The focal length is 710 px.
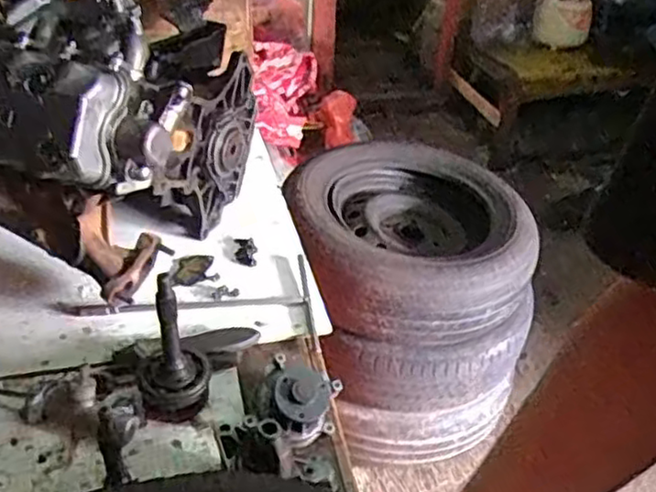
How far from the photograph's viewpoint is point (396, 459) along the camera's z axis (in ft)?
4.853

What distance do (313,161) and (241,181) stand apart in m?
0.399

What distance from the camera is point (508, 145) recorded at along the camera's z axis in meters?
2.484

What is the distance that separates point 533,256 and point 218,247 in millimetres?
627

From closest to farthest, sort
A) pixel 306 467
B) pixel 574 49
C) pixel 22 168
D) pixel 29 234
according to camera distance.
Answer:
1. pixel 306 467
2. pixel 22 168
3. pixel 29 234
4. pixel 574 49

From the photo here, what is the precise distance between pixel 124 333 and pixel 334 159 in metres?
0.731

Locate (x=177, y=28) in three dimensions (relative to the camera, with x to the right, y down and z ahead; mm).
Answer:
(-245, -354, 1148)

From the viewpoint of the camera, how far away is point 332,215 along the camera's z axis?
1.404 meters

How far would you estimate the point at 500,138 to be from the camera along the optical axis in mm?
2471

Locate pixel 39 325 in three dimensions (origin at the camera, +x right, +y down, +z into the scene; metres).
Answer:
(-0.367, 0.101, 0.906)

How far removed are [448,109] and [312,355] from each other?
6.583ft

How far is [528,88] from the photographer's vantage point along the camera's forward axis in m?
2.503

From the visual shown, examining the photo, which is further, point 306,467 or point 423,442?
point 423,442

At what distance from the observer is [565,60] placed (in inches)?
100.02

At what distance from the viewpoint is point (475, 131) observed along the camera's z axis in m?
2.763

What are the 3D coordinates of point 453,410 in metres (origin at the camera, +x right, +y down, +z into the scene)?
(0.258, 0.334, 1.448)

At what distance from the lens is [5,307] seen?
93.2 centimetres

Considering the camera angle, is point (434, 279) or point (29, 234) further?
point (434, 279)

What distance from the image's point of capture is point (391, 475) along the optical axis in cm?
152.4

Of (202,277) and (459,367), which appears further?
(459,367)

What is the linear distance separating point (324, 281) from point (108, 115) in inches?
22.44

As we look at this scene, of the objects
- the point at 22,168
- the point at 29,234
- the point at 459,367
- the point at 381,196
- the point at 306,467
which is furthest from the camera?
the point at 381,196

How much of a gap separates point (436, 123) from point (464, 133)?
12.7 cm
